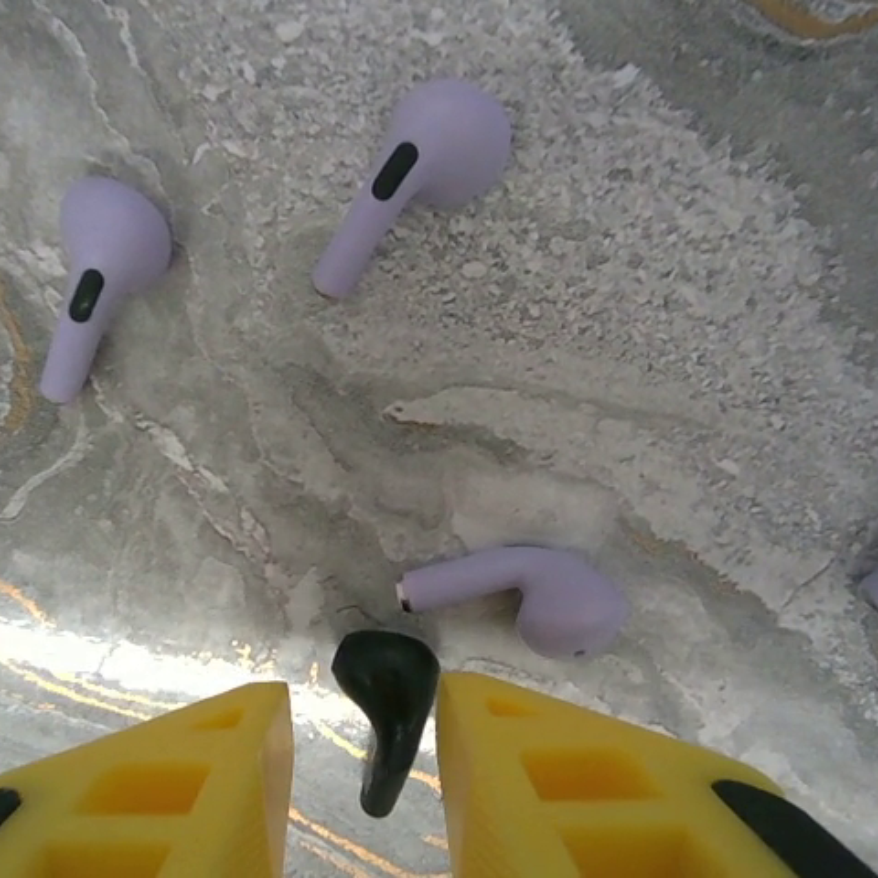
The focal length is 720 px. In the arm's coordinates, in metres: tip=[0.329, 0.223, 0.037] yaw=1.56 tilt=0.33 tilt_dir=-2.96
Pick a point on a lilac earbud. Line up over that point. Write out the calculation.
Lilac earbud: at (445, 154)
Where the gripper would land: (369, 661)
Gap right in the image ≈ 0.010 m
Gap up in the image ≈ 0.072 m
Image right, in the arm's axes = (cos(yaw), sin(yaw)) = (cos(1.56), sin(1.56)) = (0.011, 1.000)
Image up, in the arm's axes = (-sin(yaw), cos(yaw)) = (-1.000, 0.011)
Move = gap right * image right + gap up * image up = 0.010 * (0.011, 1.000) + 0.072 * (-1.000, 0.011) = (-0.072, 0.011) m
Target = tip + move = (0.329, 0.223) + (-0.072, 0.011) = (0.257, 0.234) m
Distance to move = sqrt((-0.072)^2 + 0.011^2) = 0.073 m
Already lined up (within 0.02 m)? 0.073 >= 0.02, so no
